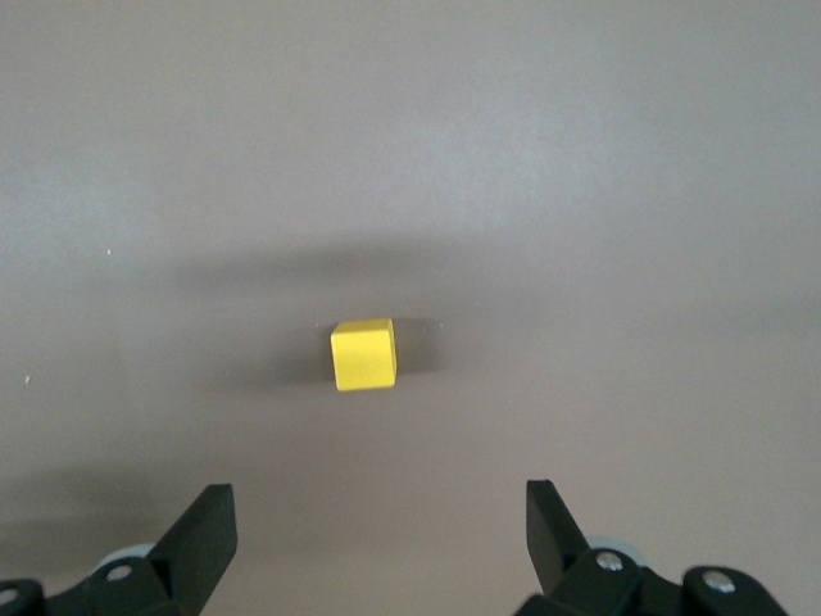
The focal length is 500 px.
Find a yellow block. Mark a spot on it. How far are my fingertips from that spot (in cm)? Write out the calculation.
Where the fingertips would meet: pixel (381, 490), depth ~ 16.4 cm
Yellow block: pixel (363, 347), depth ~ 42.3 cm
Ahead = object depth - fingertip depth = 42.3 - 16.4 = 25.9 cm
Right of the fingertips ~ -3.2 cm
Down from the fingertips ~ -2.8 cm
Total distance = sqrt(ahead**2 + right**2 + down**2) = sqrt(25.9**2 + (-3.2)**2 + (-2.8)**2) = 26.2 cm
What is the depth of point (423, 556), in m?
0.507
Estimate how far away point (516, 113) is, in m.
0.421
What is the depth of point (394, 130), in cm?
42.6
